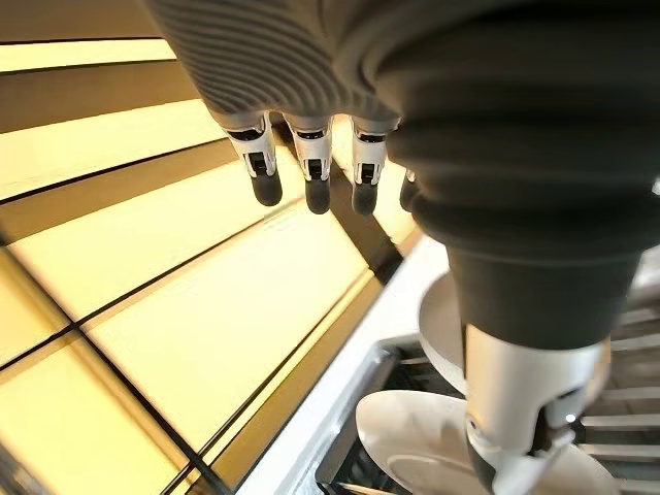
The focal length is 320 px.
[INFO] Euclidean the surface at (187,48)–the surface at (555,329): 3.7in.
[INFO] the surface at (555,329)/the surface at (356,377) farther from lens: The surface at (356,377).
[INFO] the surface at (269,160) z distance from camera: 5.6in.
